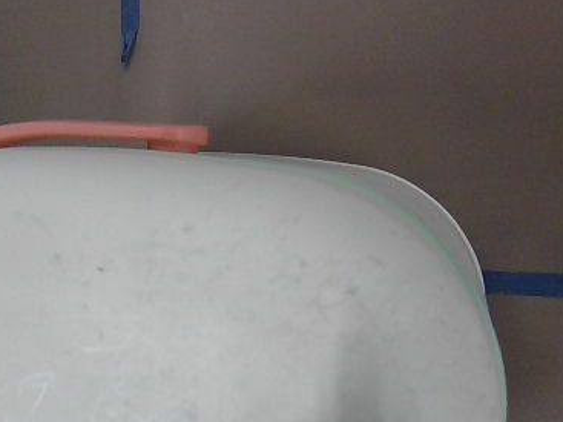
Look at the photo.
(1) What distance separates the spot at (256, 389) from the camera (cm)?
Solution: It's roughly 15.0 cm from the lens.
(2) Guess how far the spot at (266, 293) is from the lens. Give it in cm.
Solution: The camera is 15.0 cm from the spot at (266, 293).
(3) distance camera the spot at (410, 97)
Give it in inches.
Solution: That's 12.4 in.
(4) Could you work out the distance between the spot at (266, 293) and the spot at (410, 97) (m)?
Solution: Around 0.188 m.
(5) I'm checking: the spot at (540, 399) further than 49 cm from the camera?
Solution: No.
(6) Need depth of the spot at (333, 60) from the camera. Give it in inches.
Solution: Approximately 12.7 in.
